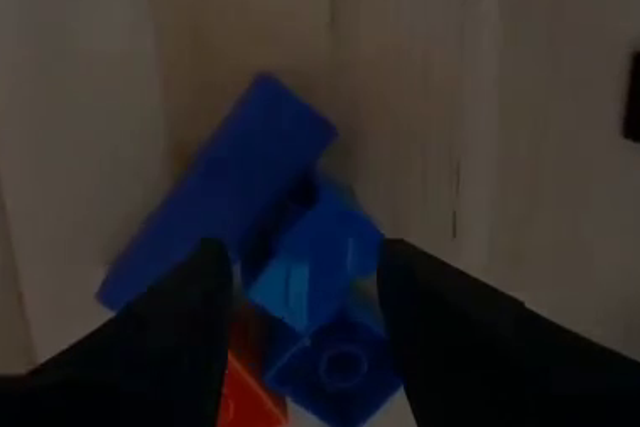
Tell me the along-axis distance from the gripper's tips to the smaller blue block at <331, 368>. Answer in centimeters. 2.3 cm
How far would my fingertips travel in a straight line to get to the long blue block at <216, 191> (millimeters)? 37 mm
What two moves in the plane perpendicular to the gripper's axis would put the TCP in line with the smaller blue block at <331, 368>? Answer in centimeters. 0.9 cm to the right, 4.5 cm down
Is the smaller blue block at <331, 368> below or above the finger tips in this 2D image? below
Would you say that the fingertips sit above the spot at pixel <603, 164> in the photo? no
